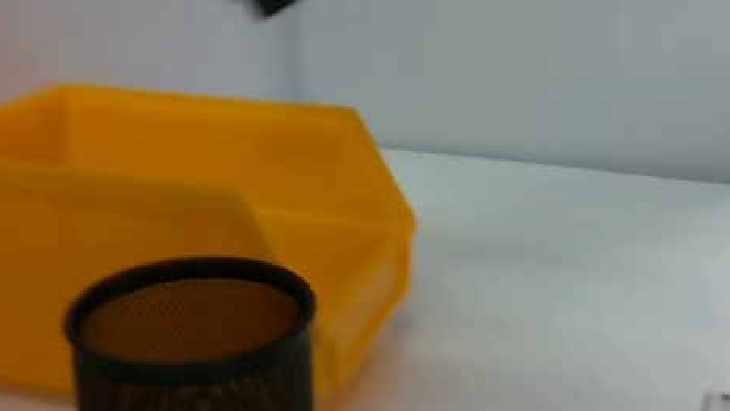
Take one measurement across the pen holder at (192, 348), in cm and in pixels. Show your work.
Real size ≈ 7.4 cm
Opposite edges: (77, 399), (310, 399)
Size in pixels = 310 − 77 = 233 px
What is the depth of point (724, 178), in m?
0.79
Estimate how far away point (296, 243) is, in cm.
53.1
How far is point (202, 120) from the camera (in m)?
0.53
